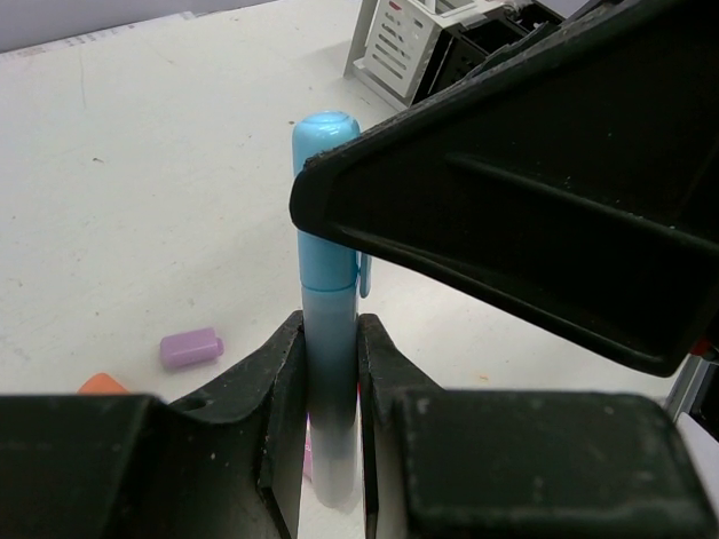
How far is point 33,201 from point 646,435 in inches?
18.31

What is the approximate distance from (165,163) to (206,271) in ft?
0.43

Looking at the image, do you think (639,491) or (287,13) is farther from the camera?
(287,13)

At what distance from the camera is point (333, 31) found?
643 millimetres

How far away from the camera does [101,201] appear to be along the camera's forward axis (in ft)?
1.30

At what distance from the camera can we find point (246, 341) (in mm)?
361

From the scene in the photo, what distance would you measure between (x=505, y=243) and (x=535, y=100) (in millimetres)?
26

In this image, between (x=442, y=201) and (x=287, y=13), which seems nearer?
(x=442, y=201)

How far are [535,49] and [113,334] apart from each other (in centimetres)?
34.9

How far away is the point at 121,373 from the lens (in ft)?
1.06

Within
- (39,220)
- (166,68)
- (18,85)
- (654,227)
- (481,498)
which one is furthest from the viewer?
(166,68)

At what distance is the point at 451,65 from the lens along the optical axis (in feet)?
1.57

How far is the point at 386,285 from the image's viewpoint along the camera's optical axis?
0.42m

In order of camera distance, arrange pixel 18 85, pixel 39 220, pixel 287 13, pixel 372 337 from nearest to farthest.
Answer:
pixel 372 337 → pixel 39 220 → pixel 18 85 → pixel 287 13

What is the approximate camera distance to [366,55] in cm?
55.4

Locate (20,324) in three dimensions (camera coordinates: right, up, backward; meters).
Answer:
(-0.250, -0.040, -0.323)

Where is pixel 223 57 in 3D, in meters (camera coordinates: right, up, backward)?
(-0.167, 0.261, -0.549)

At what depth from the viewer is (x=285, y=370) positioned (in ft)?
0.31

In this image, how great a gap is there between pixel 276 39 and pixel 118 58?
20.1 centimetres

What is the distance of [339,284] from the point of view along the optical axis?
109 millimetres

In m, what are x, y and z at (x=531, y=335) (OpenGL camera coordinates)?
(0.167, -0.064, -0.436)

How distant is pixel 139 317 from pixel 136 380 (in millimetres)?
51

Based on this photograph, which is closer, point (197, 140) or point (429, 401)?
point (429, 401)
